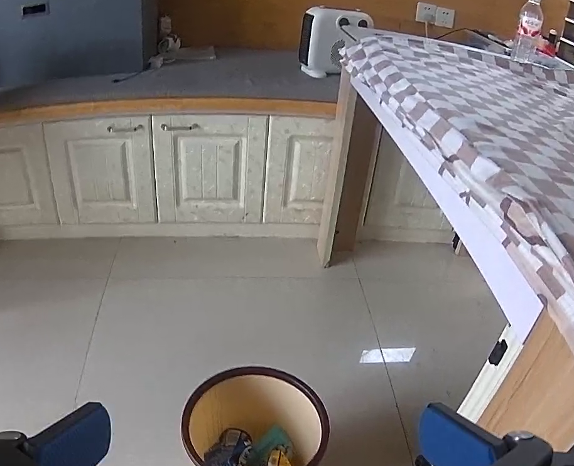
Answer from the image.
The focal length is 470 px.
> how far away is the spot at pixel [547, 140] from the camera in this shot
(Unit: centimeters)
The estimated depth of the spot at pixel [547, 140] from the camera is 58.5 cm.
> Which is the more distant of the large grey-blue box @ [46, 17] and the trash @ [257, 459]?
For the large grey-blue box @ [46, 17] versus the trash @ [257, 459], the deeper object is the large grey-blue box.
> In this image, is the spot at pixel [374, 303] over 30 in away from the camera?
yes
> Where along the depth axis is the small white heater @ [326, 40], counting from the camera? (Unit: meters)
The small white heater @ [326, 40] has a depth from the camera of 1.404 m.
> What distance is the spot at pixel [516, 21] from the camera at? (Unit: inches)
From the viewpoint of this photo, the spot at pixel [516, 21] is 69.2 in away.
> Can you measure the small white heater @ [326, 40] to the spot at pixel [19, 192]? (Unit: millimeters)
The estimated distance from the spot at pixel [19, 192] to the small white heater @ [326, 40] is 1114 mm.
